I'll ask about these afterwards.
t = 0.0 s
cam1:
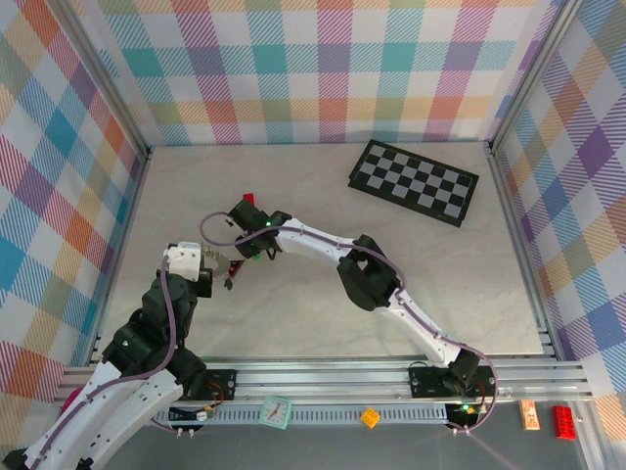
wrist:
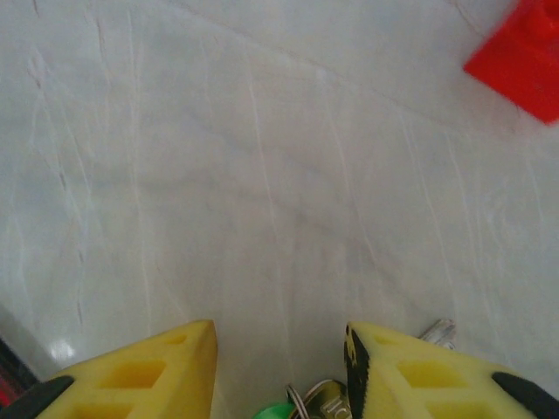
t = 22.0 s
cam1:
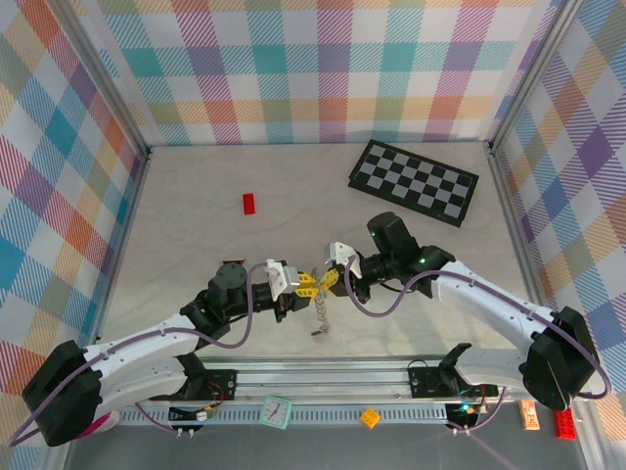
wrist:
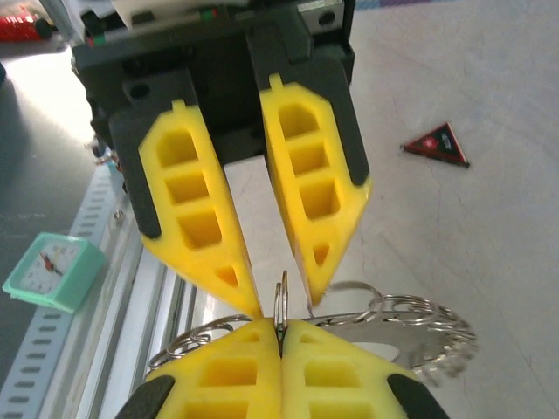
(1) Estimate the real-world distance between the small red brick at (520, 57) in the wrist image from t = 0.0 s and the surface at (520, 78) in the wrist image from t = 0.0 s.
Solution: approx. 0.007 m
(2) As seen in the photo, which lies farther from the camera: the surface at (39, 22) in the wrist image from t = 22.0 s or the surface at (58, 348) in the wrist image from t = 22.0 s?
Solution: the surface at (39, 22) in the wrist image from t = 22.0 s
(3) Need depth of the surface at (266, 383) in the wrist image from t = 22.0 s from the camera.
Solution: approx. 0.062 m
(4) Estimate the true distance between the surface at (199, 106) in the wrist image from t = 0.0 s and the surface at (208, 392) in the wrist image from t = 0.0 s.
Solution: approx. 0.077 m
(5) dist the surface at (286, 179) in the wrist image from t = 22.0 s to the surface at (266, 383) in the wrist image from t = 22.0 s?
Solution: approx. 0.053 m
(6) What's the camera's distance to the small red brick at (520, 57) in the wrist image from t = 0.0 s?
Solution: approx. 0.088 m
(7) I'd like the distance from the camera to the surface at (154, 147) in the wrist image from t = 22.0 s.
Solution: approx. 0.097 m
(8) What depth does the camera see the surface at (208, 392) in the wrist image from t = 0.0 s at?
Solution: approx. 0.084 m
